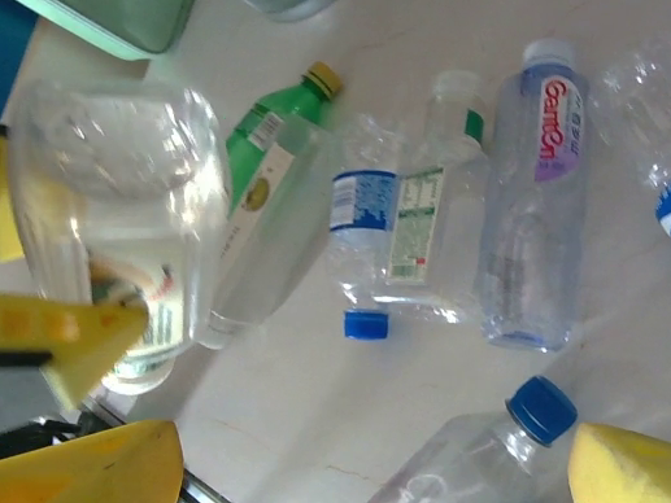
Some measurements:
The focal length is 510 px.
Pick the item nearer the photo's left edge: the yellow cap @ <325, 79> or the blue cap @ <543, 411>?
the yellow cap
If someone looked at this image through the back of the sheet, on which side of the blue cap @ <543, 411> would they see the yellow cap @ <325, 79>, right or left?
right
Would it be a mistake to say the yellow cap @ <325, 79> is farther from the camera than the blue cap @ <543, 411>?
no
